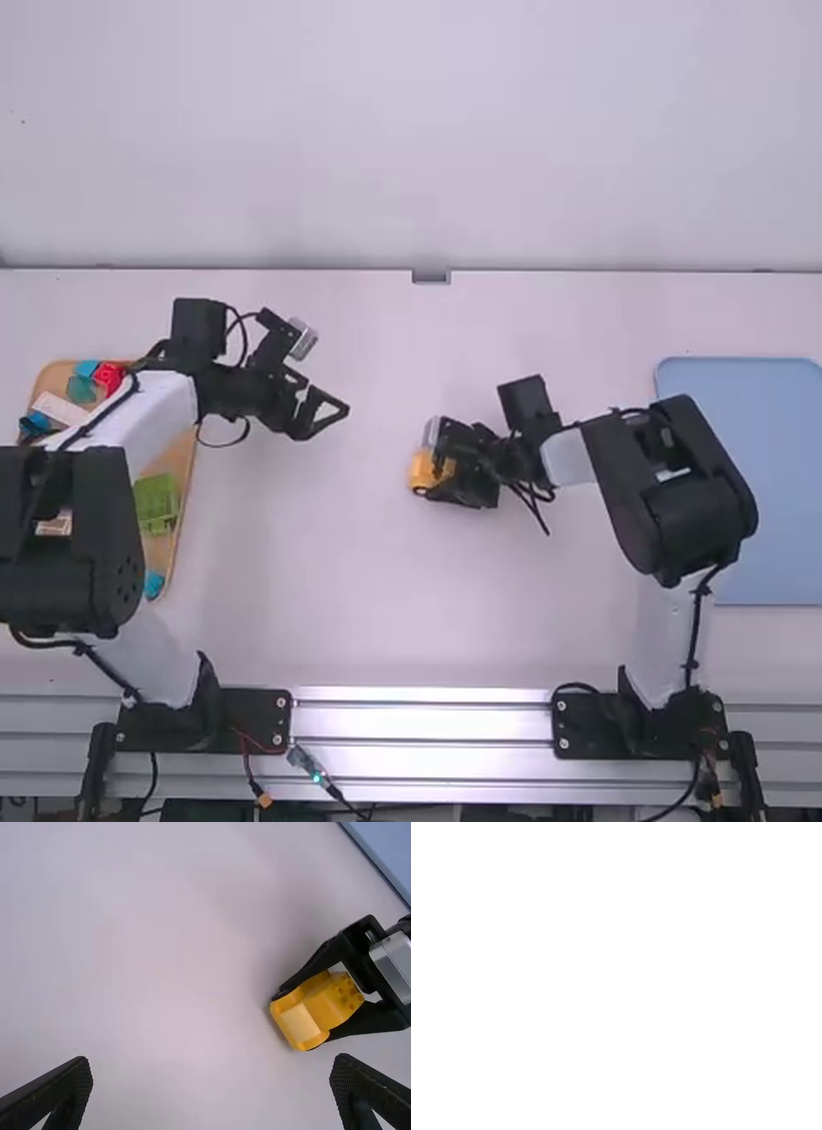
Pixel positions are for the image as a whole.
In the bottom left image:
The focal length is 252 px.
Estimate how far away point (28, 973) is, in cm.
18.7
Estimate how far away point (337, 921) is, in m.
0.350
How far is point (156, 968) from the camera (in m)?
0.227
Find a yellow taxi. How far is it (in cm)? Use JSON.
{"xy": [318, 1007], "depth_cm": 22.1}
